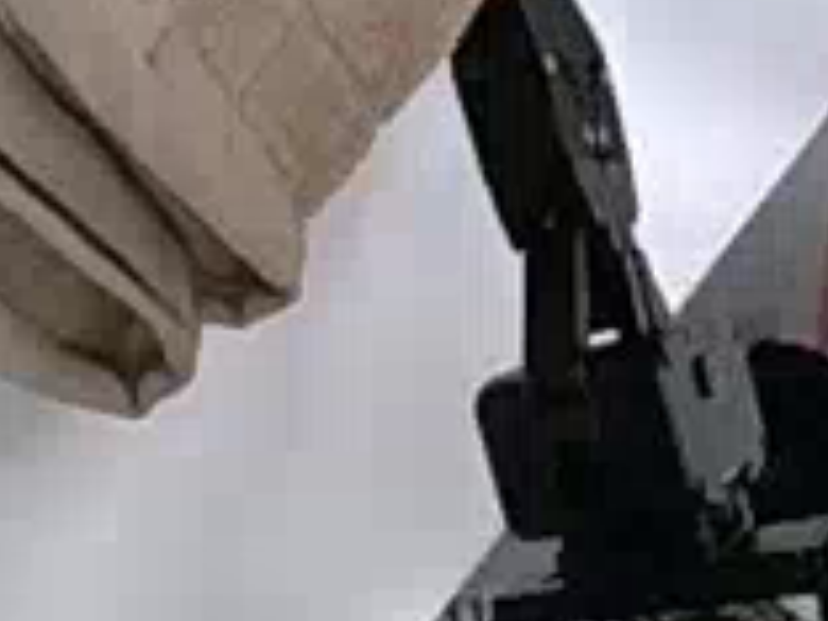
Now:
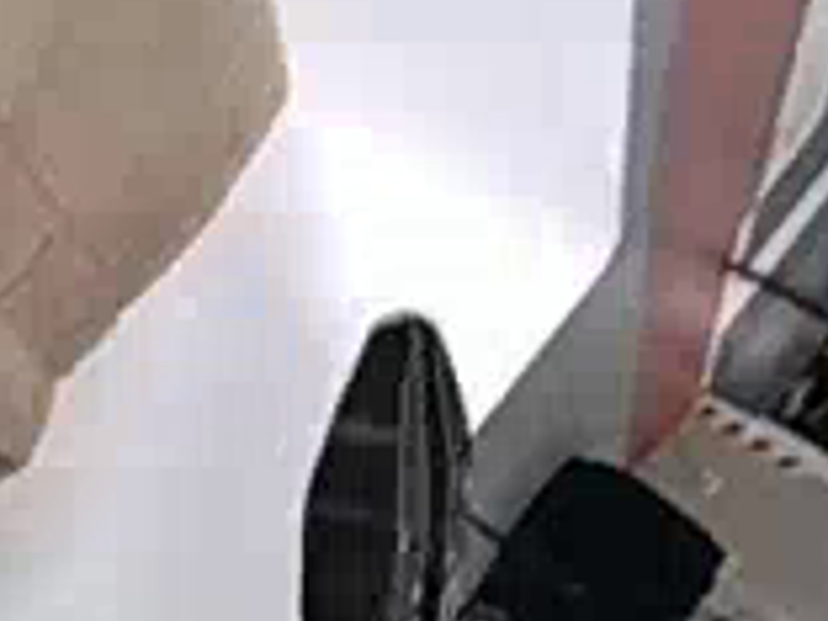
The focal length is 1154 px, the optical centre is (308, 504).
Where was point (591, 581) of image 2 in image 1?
[780, 470]
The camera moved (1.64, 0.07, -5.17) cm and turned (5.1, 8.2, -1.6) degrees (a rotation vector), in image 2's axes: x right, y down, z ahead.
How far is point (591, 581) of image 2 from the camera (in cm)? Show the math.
Same point in image 1: (780, 470)
Lens distortion: small
Without the rotation = (780, 470) rotated by (-5.1, -8.2, 1.6) degrees = (597, 583)
Shift in x = 597 - 591 = 6 px, too small to triangulate
Depth ≈ 473.2 cm
